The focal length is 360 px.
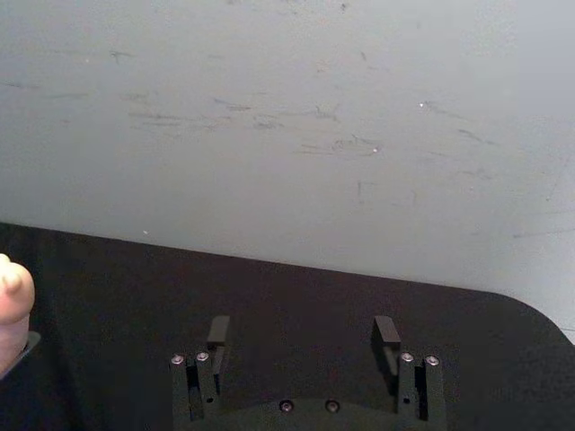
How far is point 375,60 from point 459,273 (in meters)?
0.267

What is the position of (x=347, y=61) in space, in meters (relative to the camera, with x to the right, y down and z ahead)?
(0.060, -0.150, 0.342)

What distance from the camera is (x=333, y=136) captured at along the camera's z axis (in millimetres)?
373

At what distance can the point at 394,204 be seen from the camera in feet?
1.305

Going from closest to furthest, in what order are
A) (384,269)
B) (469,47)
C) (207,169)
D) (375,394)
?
(375,394) → (469,47) → (207,169) → (384,269)

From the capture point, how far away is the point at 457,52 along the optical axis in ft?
1.078

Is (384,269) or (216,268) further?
(384,269)

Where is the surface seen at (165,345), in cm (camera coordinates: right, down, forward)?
(-10.4, 11.3, 30.6)

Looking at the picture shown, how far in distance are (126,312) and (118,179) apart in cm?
16.7

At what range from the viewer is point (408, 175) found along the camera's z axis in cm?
38.3

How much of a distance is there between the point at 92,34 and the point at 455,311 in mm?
478

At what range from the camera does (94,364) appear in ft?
0.928

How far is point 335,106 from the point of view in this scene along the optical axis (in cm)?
36.0

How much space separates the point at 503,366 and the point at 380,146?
24.1 centimetres

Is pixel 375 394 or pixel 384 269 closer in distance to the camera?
pixel 375 394

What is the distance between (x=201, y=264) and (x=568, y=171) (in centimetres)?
40.8

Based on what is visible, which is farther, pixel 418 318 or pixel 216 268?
pixel 216 268

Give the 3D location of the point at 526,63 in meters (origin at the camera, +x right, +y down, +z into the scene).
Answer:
(0.225, -0.142, 0.327)

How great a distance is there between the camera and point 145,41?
352 millimetres

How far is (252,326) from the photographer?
33.6 cm

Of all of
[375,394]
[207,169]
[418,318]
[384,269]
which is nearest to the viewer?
[375,394]

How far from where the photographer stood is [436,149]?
36.9 centimetres
